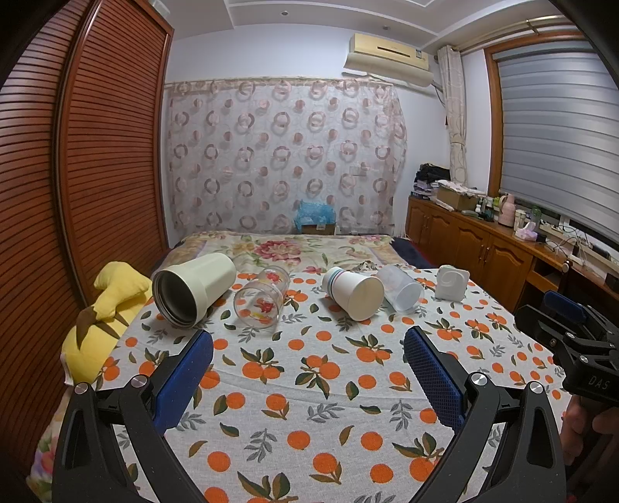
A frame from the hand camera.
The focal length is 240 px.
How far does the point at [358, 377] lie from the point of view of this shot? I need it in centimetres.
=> approximately 24.7 cm
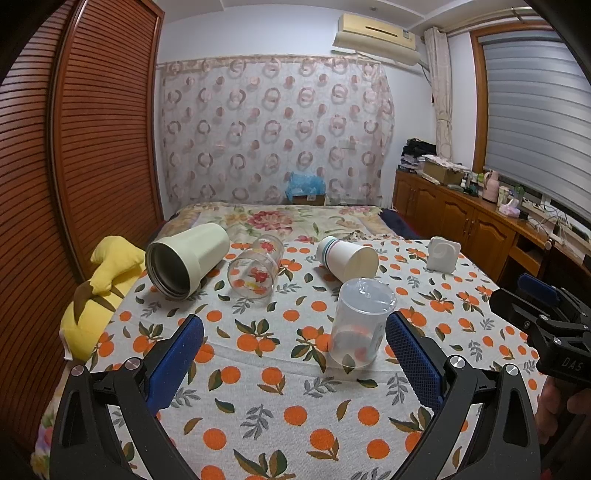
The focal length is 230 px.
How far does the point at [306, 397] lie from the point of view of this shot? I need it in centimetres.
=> approximately 18.3 cm
